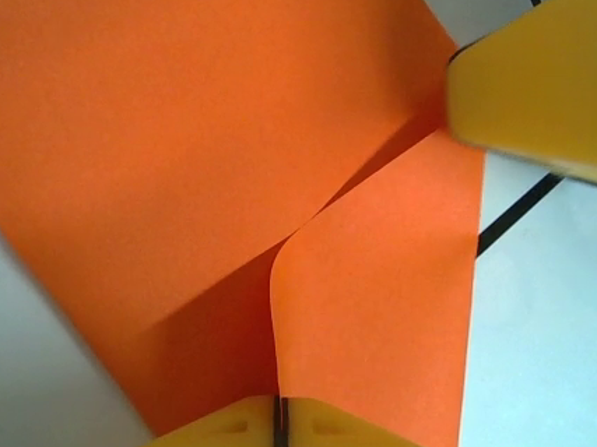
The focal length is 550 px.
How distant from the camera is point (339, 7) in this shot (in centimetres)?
11.4

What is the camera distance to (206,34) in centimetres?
9.8

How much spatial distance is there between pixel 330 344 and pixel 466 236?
0.042 meters

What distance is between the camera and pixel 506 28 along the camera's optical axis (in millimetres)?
93

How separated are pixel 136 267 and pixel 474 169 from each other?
0.079 m

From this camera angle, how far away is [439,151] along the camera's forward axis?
12.2 centimetres

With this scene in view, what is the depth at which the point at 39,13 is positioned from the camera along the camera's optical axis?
0.085 m

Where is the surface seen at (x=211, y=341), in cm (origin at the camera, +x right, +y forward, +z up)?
(-1.5, 9.3, -2.0)

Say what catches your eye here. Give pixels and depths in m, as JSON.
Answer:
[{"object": "paper", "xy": [178, 97], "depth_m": 0.094}]

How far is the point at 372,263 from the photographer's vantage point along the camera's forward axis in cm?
11.0

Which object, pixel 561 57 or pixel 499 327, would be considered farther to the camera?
pixel 499 327

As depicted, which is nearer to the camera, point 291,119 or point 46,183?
point 46,183

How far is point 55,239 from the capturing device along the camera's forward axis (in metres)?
0.082

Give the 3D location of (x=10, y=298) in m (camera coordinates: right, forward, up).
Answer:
(-0.042, 0.079, -0.011)

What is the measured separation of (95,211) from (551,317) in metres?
0.110

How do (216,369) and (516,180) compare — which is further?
(516,180)

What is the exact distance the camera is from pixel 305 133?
0.106 m

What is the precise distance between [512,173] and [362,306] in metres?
0.056
